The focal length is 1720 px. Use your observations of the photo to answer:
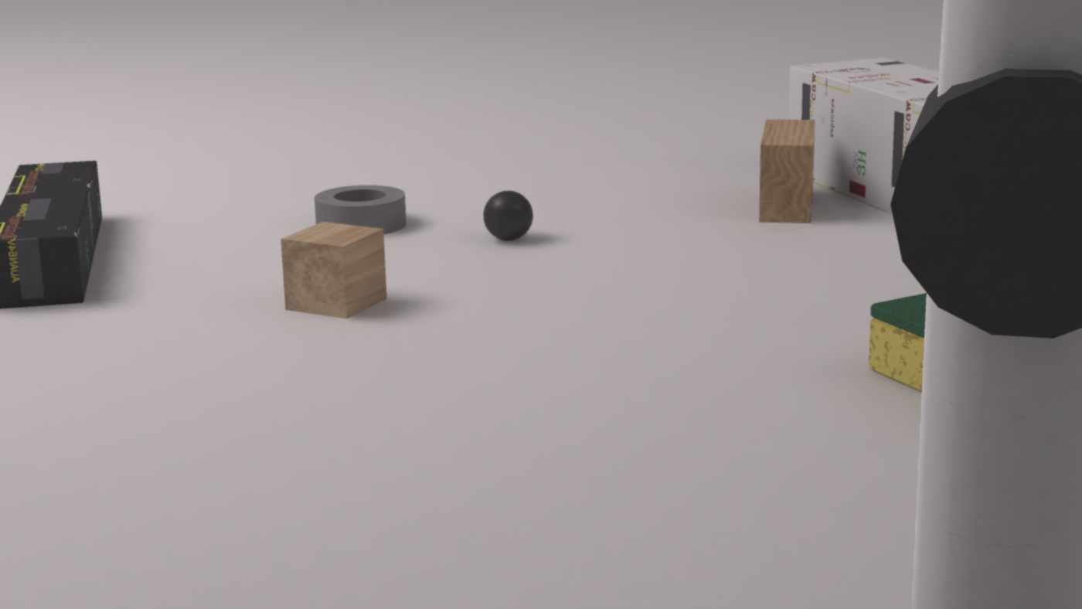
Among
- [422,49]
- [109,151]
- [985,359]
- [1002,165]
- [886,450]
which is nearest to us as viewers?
[1002,165]

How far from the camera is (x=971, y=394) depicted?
0.409m

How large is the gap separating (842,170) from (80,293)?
485 mm

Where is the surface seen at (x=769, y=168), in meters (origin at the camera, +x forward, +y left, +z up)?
(1.035, -0.137, 0.082)

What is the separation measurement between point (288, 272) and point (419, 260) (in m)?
0.111

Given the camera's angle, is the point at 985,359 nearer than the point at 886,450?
Yes

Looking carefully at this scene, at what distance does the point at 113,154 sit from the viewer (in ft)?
4.180

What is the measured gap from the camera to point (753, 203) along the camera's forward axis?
3.580 feet

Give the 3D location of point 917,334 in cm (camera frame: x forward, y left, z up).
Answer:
(75.0, -16.4, -1.3)

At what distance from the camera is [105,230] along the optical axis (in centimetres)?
105.8

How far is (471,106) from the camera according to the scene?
142.9 cm

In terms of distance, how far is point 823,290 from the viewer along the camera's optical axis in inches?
35.71

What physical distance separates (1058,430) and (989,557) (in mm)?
36

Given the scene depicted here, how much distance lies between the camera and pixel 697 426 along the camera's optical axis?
2.376ft

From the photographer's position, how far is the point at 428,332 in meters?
0.852

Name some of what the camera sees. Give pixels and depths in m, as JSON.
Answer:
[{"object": "block", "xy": [787, 171], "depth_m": 1.034}, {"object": "cube", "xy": [334, 269], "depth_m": 0.872}]

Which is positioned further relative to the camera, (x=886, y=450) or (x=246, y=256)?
(x=246, y=256)

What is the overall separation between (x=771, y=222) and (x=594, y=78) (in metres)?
0.532
